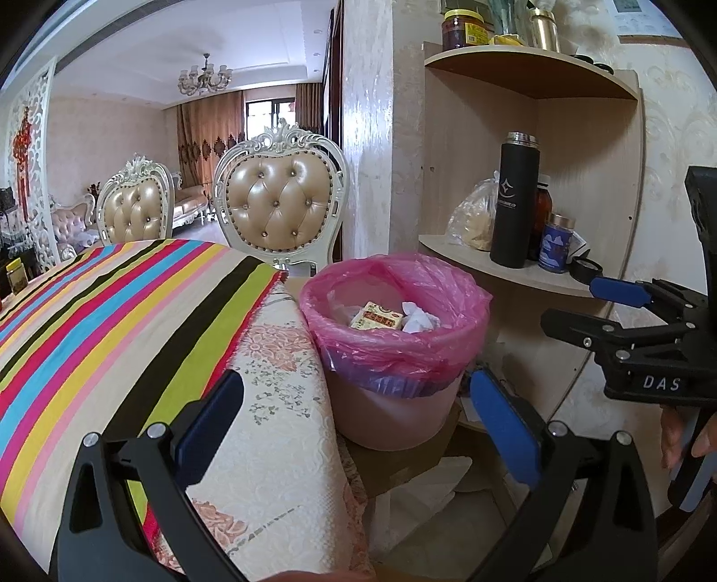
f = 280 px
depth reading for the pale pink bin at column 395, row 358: 24.8 centimetres
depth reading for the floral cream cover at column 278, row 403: 20.4 centimetres
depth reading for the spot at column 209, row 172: 445.2 centimetres
